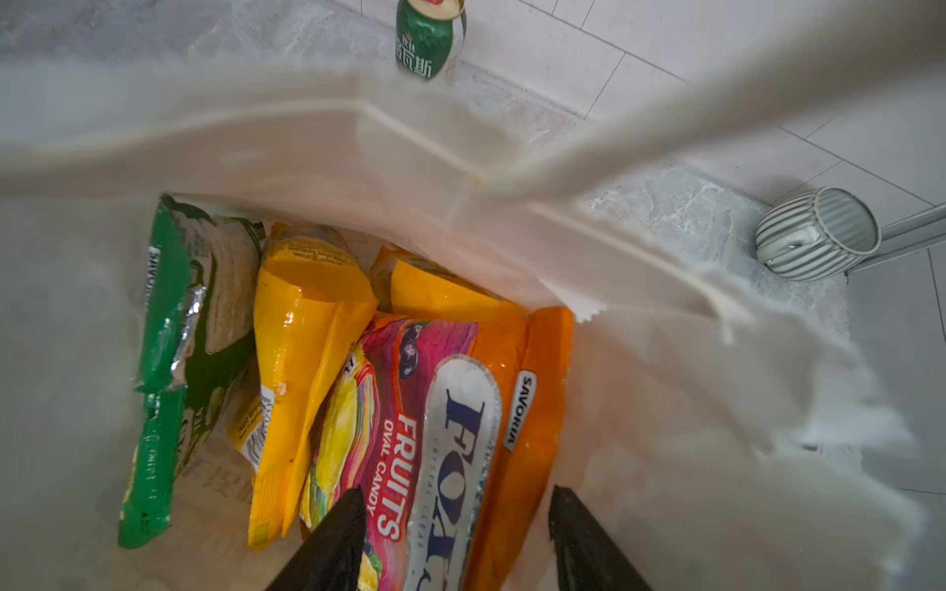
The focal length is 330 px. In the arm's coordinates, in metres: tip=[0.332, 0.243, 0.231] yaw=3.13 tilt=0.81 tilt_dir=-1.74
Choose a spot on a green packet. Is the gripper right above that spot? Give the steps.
Green packet: pixel (179, 384)
Going straight down, the gripper lands at: (413, 463)
Error right in the image ≈ -0.106 m
Error up in the image ≈ 0.039 m
Image right, in the arm's axes = (cos(yaw), sin(yaw)) = (cos(3.13), sin(3.13)) = (-1.000, 0.012)
Image up, in the arm's axes = (-sin(yaw), cos(yaw)) = (-0.012, -1.000)
Move = error right · image right + error up · image up = -0.106 · (-1.000, 0.012) + 0.039 · (-0.012, -1.000) = (0.106, -0.040) m
Goal = tip + move = (0.332, 0.243) + (0.106, -0.040) = (0.438, 0.203) m
Length of the move = √(0.106² + (-0.040)²) = 0.113 m
Lined up (within 0.02 m)? 0.113 ≥ 0.02, so no
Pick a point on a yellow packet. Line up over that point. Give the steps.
Yellow packet: pixel (313, 309)
Going straight down, the gripper lands at: (413, 463)
Error right in the image ≈ -0.057 m
Error up in the image ≈ 0.072 m
Image right, in the arm's axes = (cos(yaw), sin(yaw)) = (cos(3.13), sin(3.13)) = (-1.000, 0.012)
Image up, in the arm's axes = (-sin(yaw), cos(yaw)) = (-0.012, -1.000)
Move = error right · image right + error up · image up = -0.057 · (-1.000, 0.012) + 0.072 · (-0.012, -1.000) = (0.056, -0.073) m
Goal = tip + move = (0.332, 0.243) + (0.056, -0.073) = (0.388, 0.170) m
Length of the move = √(0.056² + (-0.073)²) = 0.092 m
Lined up already (within 0.02 m)? 0.092 ≥ 0.02, so no
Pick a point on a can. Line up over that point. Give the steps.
Can: pixel (431, 23)
Going straight down, the gripper lands at: (413, 463)
Error right in the image ≈ -0.003 m
Error up in the image ≈ 0.340 m
Image right, in the arm's axes = (cos(yaw), sin(yaw)) = (cos(3.13), sin(3.13)) = (-1.000, 0.012)
Image up, in the arm's axes = (-sin(yaw), cos(yaw)) = (-0.012, -1.000)
Move = error right · image right + error up · image up = -0.003 · (-1.000, 0.012) + 0.340 · (-0.012, -1.000) = (-0.001, -0.340) m
Goal = tip + move = (0.332, 0.243) + (-0.001, -0.340) = (0.331, -0.097) m
Length of the move = √((-0.001)² + (-0.340)²) = 0.340 m
Lined up already (within 0.02 m)? 0.340 ≥ 0.02, so no
